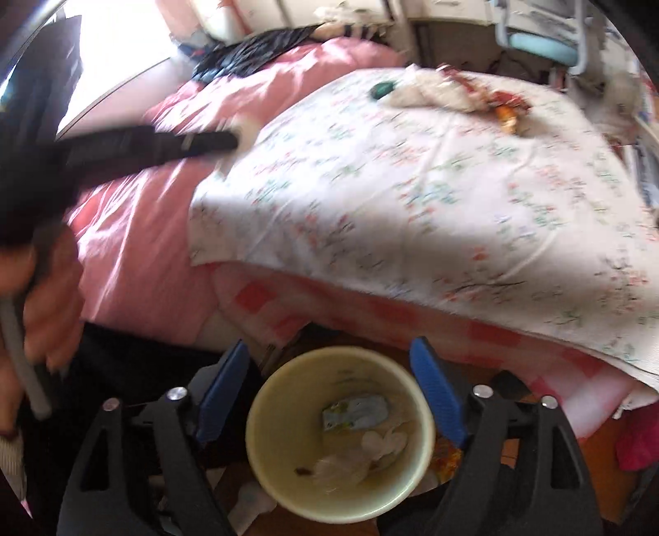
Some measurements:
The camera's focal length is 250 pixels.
depth of the yellow bin at pixel [264, 417] (m) = 0.290
depth of pixel [202, 412] (m) = 0.065
depth of pixel [344, 367] (m) = 0.331
depth of pixel [248, 225] (m) = 0.220
